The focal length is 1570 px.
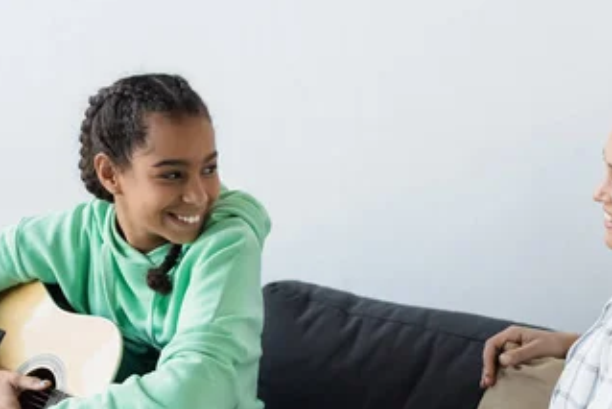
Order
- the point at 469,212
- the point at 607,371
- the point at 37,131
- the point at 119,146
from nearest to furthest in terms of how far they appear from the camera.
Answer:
the point at 607,371, the point at 119,146, the point at 469,212, the point at 37,131

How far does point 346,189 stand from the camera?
2.81m

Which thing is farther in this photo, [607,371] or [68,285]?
[68,285]

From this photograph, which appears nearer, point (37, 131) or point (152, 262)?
point (152, 262)

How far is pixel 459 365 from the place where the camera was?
2402 mm

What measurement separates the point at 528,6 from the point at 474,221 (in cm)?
37

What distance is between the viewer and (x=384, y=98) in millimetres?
2728

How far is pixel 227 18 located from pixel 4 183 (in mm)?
666

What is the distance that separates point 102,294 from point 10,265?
0.61 feet

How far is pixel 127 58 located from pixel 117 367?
3.20 feet

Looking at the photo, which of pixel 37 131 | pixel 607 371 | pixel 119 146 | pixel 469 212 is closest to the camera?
pixel 607 371

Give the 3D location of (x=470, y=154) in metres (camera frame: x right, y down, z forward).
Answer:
(0.28, -0.08, 2.65)

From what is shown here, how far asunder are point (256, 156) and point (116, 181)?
62 cm

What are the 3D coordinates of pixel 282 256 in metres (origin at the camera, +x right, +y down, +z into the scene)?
(-0.04, 0.10, 2.92)

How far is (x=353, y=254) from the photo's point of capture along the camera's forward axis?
9.27ft

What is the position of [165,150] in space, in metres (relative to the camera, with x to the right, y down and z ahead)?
(-0.20, -0.08, 2.21)

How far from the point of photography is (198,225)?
7.40ft

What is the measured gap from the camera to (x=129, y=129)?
2249mm

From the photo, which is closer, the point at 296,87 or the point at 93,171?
the point at 93,171

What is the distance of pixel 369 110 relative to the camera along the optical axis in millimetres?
2751

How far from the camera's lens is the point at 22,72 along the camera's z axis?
10.5ft

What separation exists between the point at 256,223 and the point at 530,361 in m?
0.45

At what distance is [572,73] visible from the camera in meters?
2.53
